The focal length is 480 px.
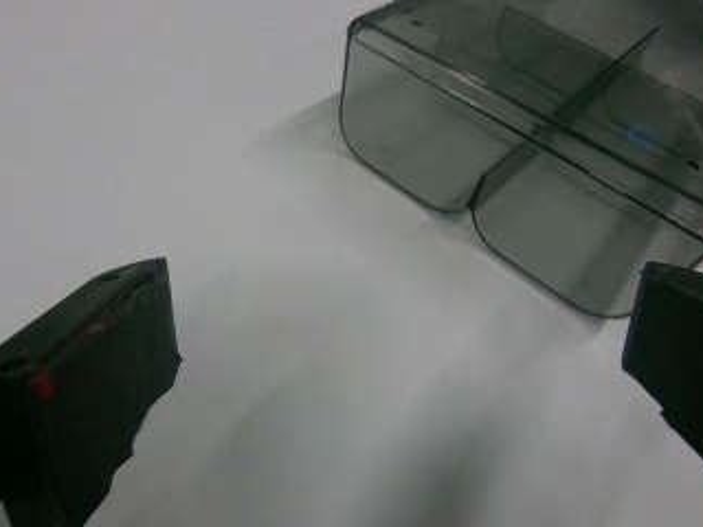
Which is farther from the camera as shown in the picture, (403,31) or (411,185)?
(411,185)

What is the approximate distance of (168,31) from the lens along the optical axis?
22.5 centimetres

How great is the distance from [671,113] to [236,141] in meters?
0.220

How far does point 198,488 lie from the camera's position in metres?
0.108

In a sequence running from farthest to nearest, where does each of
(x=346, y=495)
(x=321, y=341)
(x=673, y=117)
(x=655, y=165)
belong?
(x=673, y=117)
(x=655, y=165)
(x=321, y=341)
(x=346, y=495)

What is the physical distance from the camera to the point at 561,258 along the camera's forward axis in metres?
0.147

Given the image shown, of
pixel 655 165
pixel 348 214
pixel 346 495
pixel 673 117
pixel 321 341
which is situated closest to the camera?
pixel 346 495

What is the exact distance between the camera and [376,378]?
131mm

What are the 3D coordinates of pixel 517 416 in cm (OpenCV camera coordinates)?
(4.5, 4.2, 12.9)

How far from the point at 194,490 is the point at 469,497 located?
65 mm

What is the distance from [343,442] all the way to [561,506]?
2.20 inches

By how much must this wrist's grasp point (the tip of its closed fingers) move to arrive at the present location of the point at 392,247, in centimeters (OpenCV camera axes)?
(0.3, -1.3, 4.7)

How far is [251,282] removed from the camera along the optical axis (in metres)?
0.144

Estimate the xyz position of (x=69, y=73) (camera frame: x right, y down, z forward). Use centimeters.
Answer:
(-11.6, -7.8, 19.6)

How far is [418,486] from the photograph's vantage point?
115 millimetres

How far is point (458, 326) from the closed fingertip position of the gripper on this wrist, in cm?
4.0

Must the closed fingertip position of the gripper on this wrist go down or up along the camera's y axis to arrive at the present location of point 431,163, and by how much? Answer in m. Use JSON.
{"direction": "up", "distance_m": 0.041}

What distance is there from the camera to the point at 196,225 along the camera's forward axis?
0.155m

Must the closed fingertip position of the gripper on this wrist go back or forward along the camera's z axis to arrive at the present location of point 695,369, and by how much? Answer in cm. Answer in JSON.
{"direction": "back", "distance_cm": 3.8}

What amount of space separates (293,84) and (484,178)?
107mm

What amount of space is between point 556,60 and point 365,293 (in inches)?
7.64

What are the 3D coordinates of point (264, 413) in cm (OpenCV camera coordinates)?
(-2.2, 3.8, 12.1)

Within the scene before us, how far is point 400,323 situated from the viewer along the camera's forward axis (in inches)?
5.61

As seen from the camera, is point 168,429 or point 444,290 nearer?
point 168,429

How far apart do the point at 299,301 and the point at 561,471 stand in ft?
0.275

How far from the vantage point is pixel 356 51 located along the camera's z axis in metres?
0.153

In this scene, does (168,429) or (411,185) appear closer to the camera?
(168,429)
